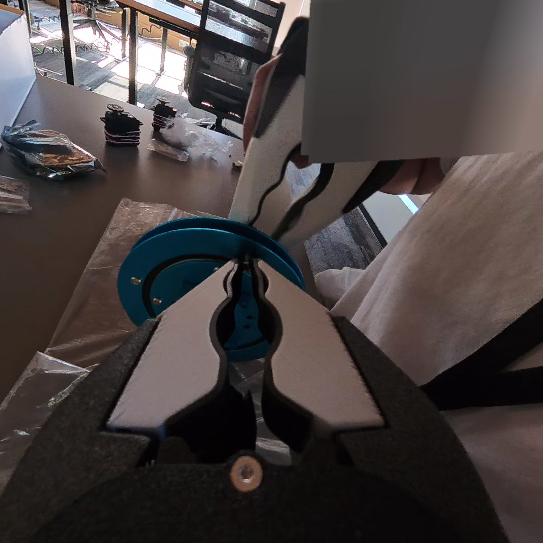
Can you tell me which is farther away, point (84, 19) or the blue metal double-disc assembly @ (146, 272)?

point (84, 19)

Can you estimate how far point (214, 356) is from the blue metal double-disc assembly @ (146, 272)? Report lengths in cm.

10.0 centimeters

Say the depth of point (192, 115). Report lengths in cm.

287.3 centimeters

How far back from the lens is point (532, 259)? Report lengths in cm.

18.4 centimeters

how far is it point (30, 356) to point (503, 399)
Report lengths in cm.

29.2 centimeters

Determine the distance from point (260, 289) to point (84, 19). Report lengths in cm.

500.4 centimeters

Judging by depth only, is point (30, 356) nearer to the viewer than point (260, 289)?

no

